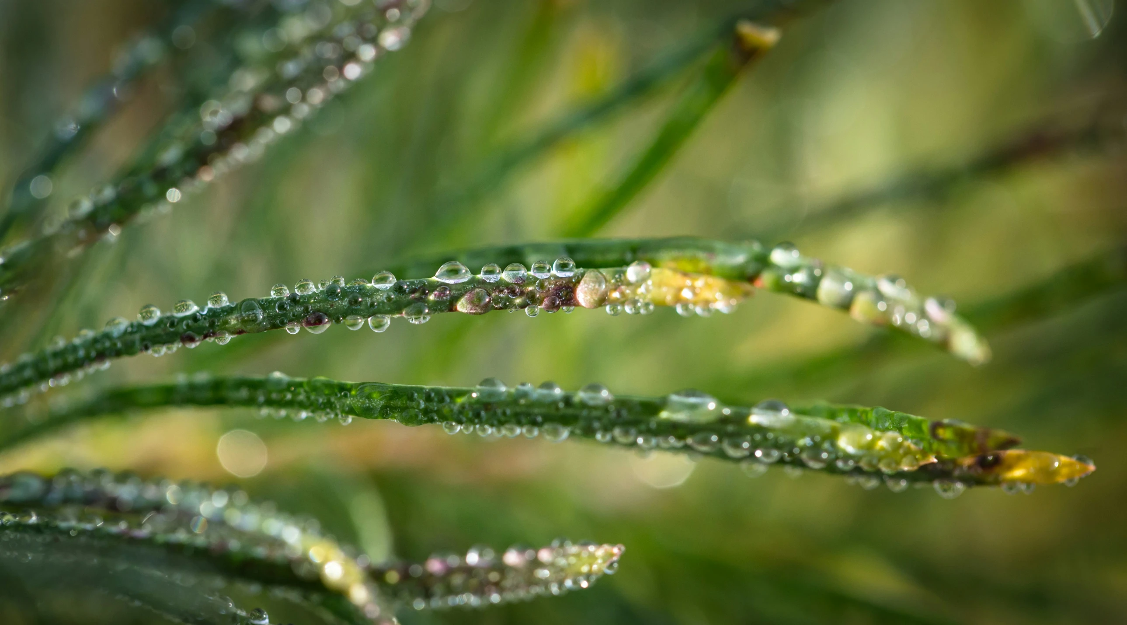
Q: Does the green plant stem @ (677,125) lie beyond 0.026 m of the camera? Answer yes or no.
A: Yes
